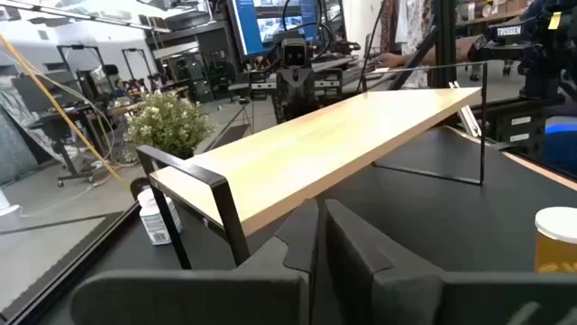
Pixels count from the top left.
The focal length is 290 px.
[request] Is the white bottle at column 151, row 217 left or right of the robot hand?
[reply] left
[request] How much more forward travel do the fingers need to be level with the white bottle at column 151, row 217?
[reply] about 29.8 centimetres
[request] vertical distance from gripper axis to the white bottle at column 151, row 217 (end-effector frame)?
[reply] 17.4 centimetres down
